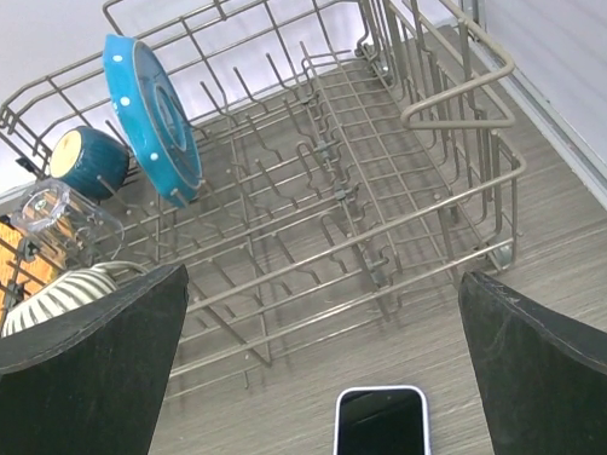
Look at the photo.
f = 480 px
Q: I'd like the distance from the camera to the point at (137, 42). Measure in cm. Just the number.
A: 49
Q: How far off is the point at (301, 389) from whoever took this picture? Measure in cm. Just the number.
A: 43
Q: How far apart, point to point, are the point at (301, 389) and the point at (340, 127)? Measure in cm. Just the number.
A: 32
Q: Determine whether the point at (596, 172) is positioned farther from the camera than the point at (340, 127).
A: No
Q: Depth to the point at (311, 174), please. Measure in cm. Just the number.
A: 58
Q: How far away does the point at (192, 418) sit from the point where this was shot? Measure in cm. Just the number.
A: 45
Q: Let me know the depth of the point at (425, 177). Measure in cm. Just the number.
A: 52
